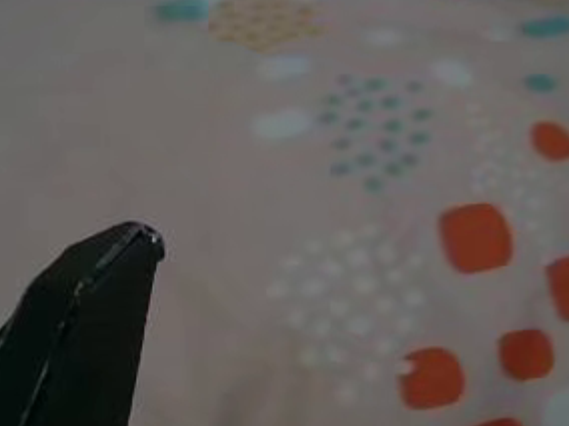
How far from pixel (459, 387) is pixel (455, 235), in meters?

roughly 0.061 metres

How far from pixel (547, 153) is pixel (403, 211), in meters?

roughly 0.072 metres

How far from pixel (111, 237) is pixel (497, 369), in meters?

roughly 0.235 metres

